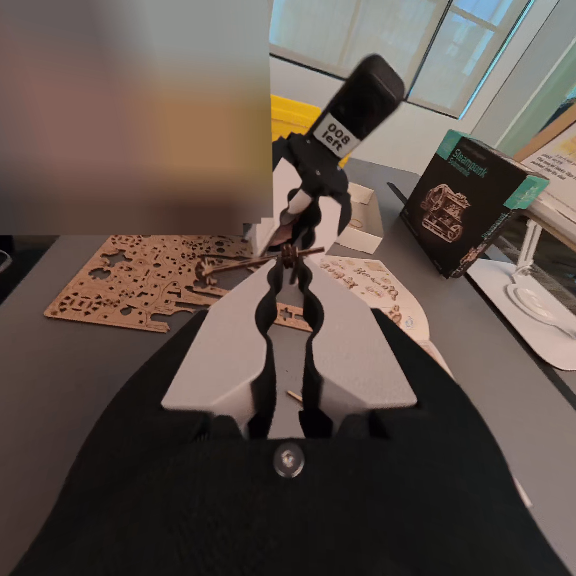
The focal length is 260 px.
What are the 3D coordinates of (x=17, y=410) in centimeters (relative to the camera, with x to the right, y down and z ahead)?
(-17.9, 8.0, 17.6)

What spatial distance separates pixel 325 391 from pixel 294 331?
20.4 centimetres

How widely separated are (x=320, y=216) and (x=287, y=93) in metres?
2.817

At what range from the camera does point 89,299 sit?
239 millimetres

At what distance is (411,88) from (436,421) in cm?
341.7

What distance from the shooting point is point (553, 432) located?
10.34 inches

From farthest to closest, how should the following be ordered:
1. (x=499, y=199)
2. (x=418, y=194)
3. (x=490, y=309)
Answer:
(x=418, y=194)
(x=490, y=309)
(x=499, y=199)

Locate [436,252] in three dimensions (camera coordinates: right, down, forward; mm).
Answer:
(256, -62, 434)

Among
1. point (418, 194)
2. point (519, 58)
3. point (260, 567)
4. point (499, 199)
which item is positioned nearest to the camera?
point (260, 567)

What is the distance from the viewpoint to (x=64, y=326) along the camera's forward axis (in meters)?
0.220

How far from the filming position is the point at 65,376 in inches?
7.70

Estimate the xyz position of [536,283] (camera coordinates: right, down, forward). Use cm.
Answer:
(46.4, -1.0, 46.9)

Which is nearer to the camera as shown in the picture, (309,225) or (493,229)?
(309,225)

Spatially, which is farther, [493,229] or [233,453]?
[493,229]

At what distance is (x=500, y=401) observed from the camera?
0.896ft

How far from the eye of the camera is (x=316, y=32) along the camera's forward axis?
2.158 metres

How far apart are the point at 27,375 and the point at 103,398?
0.183 feet

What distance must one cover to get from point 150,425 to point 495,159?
47.4 cm

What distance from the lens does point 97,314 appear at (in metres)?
0.231

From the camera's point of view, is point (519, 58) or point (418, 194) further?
point (519, 58)

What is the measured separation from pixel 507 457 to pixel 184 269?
1.195ft

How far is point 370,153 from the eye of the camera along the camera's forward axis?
2.850m

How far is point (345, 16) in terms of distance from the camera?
2.104 m
